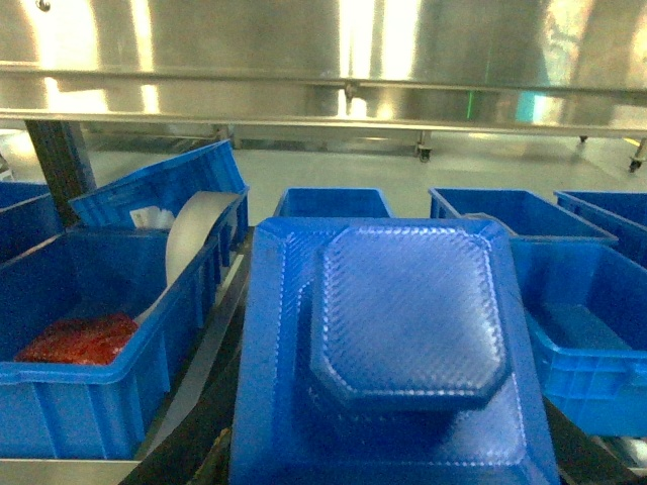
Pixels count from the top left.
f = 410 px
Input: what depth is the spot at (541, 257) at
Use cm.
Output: That's 95.1 centimeters.
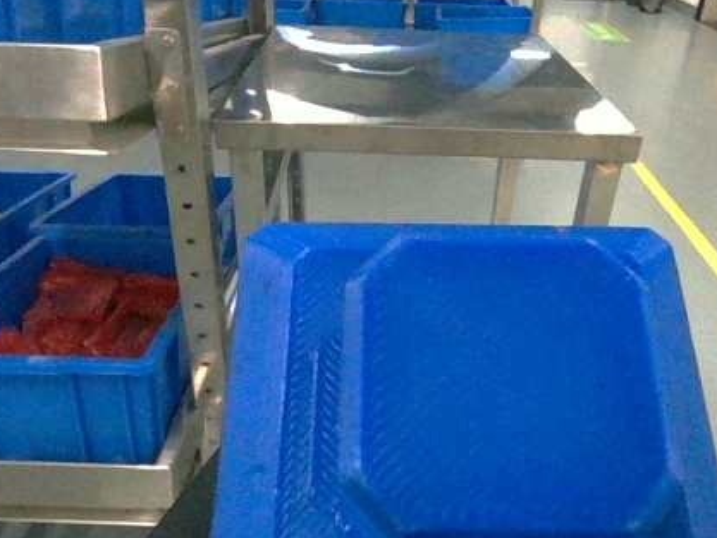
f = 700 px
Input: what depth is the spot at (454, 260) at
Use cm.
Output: That's 6.6 centimeters.
